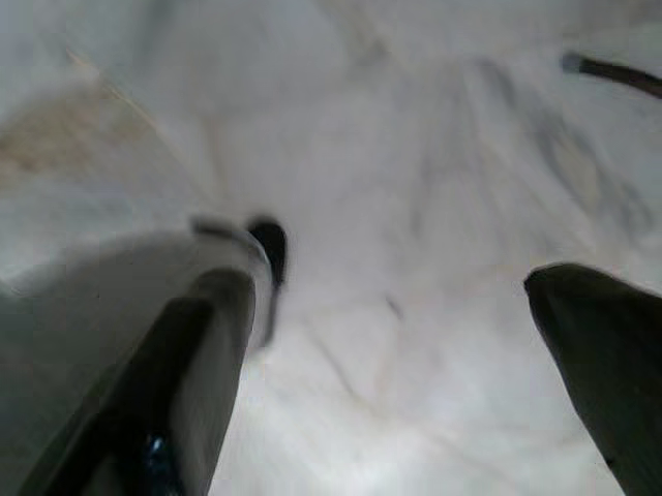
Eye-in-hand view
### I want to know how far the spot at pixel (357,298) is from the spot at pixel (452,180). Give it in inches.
About 9.2 inches apart.

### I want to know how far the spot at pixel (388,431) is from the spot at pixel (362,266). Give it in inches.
About 11.1 inches apart.

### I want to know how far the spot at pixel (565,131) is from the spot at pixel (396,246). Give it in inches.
About 12.6 inches apart.

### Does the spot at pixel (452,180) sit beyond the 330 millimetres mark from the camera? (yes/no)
yes

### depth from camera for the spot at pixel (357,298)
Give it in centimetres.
Somewhere near 64.6 centimetres.

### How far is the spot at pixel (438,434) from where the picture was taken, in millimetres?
690 millimetres from the camera.

